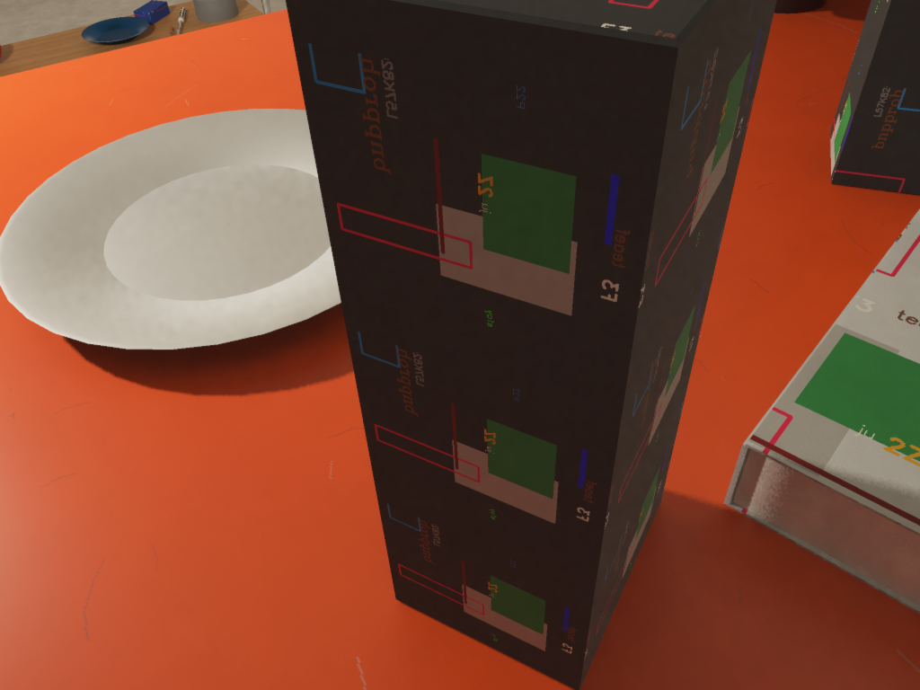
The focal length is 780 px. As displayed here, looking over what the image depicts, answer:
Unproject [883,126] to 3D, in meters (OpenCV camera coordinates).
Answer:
(0.221, -0.114, 0.409)

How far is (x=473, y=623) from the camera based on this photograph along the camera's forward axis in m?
0.246

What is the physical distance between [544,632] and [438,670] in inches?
1.65

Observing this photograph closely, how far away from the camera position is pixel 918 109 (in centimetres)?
39.8

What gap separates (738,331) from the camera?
0.355 m

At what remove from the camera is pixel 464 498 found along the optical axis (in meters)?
0.201

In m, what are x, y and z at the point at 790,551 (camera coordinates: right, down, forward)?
(0.115, 0.072, 0.272)

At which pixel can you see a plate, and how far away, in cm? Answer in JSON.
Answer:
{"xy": [177, 236], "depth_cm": 41.9}

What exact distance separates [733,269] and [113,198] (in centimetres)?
33.9

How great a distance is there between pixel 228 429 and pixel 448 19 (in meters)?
0.241

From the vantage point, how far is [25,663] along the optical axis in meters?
0.253

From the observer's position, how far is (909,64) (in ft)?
1.267

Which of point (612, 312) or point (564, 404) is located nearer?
point (612, 312)

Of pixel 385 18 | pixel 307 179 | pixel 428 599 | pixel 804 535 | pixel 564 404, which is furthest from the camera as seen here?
pixel 307 179

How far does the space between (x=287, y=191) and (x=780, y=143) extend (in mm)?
296

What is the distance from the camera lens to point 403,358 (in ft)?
0.578

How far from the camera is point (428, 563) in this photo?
23.5 centimetres
